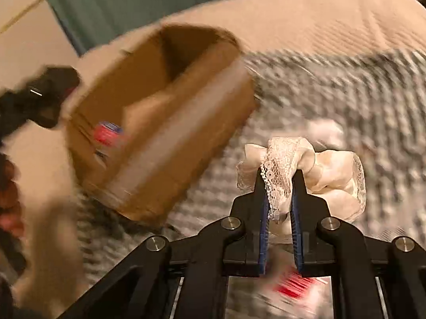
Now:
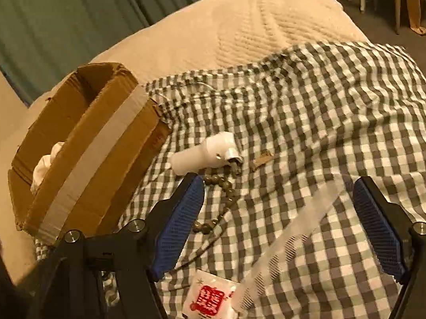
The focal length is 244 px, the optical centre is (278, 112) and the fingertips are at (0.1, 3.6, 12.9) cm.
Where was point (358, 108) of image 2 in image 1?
out of view
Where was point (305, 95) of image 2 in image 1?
[406, 100]
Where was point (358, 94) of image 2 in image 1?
out of view
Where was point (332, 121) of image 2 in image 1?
out of view
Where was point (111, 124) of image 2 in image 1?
[207, 90]
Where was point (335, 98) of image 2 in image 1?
out of view
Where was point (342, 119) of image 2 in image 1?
out of view
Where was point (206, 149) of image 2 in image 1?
[309, 133]
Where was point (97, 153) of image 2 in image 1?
[187, 118]
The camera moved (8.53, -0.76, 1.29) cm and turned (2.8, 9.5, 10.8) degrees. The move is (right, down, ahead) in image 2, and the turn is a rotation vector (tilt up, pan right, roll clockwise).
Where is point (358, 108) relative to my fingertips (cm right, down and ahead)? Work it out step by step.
Same point in image 1: out of view, so can't triangulate
Estimated depth: about 28.1 cm
Right of the camera: about 9.5 cm
Down from the camera: about -0.5 cm
From the fingertips = (right, down, depth) - fingertips = (9.5, -0.5, 28.1) - (0.1, 3.6, 12.9) = (9.4, -4.1, 15.2) cm
If I closed now, would that point be between the fingertips? no
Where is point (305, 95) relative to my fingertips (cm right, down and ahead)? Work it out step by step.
Same point in image 1: (406, 100)
Lens distortion: too large to triangulate
Estimated depth: about 33.0 cm
Right of the camera = (x - centre x) * depth / focal length = (305 - 278) * 33.0 / 244 = 3.7 cm
Down from the camera = (y - centre y) * depth / focal length = (95 - 112) * 33.0 / 244 = -2.3 cm
From the fingertips = (right, down, depth) - fingertips = (3.7, -2.3, 33.0) - (0.1, 3.6, 12.9) = (3.6, -5.9, 20.1) cm
If I closed now, would that point be between the fingertips? no
